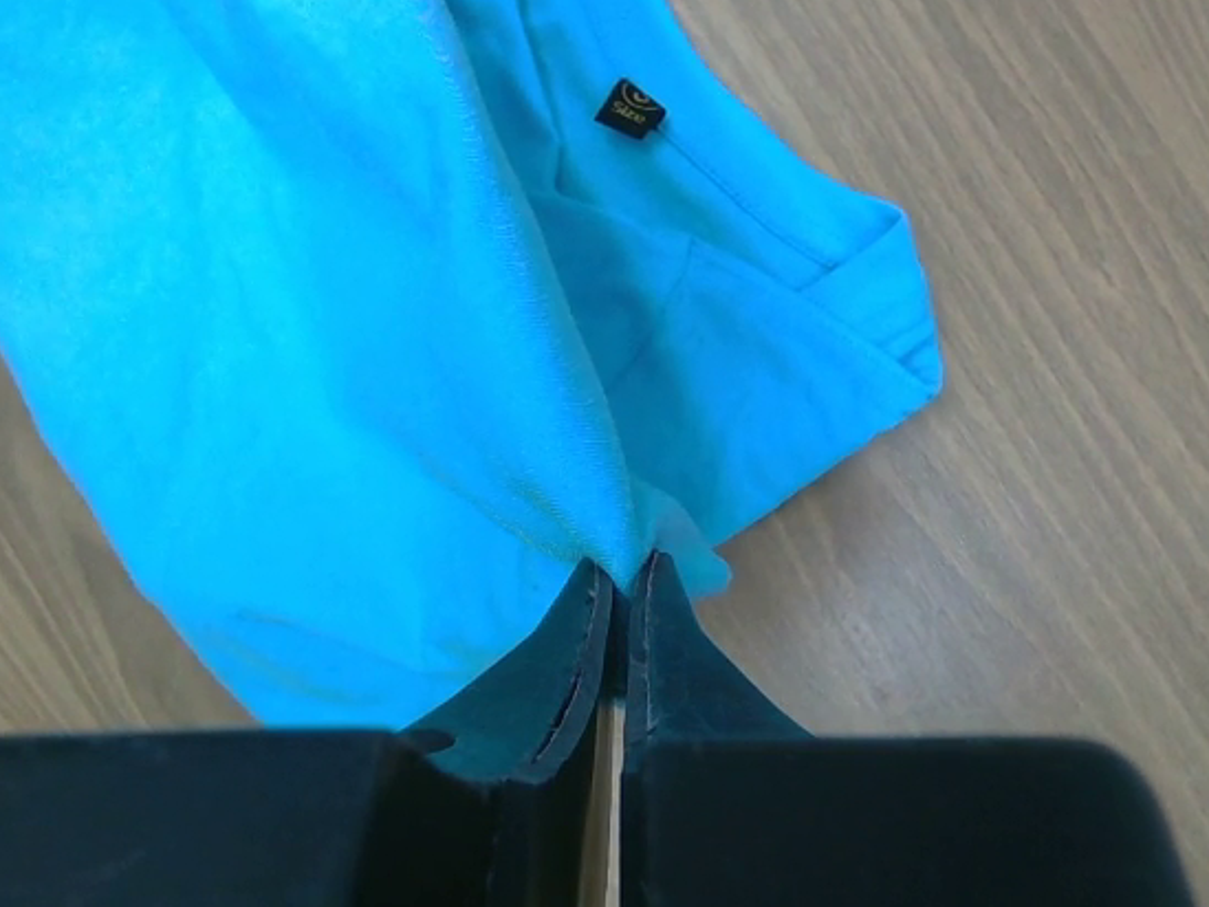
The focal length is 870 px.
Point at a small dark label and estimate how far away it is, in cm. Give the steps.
Position in the image: (628, 113)
Edge pixels: (609, 97), (655, 128)
Span in the image = sqrt((655 - 609)^2 + (128 - 97)^2) = 55 px
True span ≈ 1.5 cm
Depth = focal length * true span / span in the image = 870 * 1.5 / 55 = 23.7 cm
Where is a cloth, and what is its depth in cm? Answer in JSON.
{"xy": [247, 130], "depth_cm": 24.8}
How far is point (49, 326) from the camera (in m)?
0.266
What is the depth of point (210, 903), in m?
0.030
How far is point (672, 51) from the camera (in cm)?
24.7
